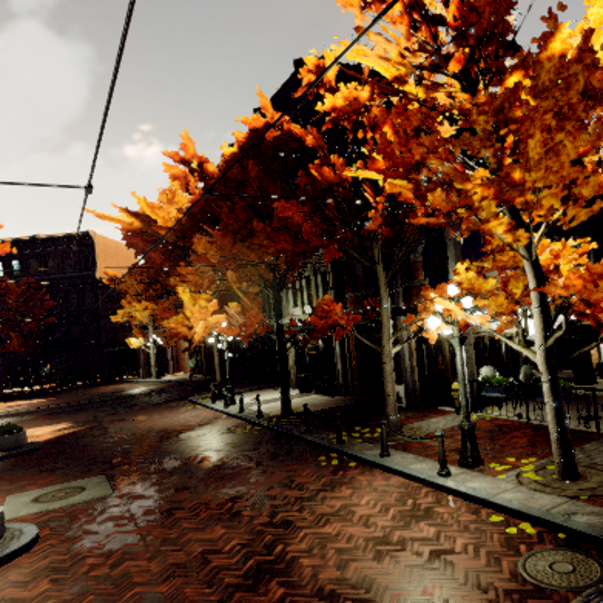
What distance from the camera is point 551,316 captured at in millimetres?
8248

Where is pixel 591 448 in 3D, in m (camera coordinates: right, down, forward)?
(6.09, 3.08, 9.61)

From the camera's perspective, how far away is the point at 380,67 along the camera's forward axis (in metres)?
9.34

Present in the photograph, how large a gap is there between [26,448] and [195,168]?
11.0 meters

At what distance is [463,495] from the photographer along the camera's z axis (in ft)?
27.1

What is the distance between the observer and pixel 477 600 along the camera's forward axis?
531 centimetres

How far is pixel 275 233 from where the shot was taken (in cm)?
1380

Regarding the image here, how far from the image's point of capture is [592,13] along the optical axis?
6.21m

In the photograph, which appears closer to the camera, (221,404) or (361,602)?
(361,602)

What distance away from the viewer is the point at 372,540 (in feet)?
23.8

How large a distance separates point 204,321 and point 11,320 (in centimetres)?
3149

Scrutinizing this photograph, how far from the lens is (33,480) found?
544 inches

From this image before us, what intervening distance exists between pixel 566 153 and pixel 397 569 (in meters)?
6.13

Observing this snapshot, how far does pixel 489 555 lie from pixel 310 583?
2385mm

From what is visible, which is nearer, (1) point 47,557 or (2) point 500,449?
(1) point 47,557

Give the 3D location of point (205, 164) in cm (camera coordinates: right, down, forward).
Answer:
(-312, -460, 1728)

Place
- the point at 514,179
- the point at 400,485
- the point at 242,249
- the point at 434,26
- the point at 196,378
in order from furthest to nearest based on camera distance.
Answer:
the point at 196,378 → the point at 242,249 → the point at 400,485 → the point at 434,26 → the point at 514,179

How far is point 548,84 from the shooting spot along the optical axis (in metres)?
6.47

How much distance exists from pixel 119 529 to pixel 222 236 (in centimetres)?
905

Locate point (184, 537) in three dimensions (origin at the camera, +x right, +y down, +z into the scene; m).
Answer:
(-1.90, 3.93, 8.44)

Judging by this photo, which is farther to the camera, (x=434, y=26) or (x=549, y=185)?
(x=434, y=26)

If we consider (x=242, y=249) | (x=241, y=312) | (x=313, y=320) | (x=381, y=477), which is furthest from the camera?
(x=241, y=312)

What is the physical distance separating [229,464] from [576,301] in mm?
9275
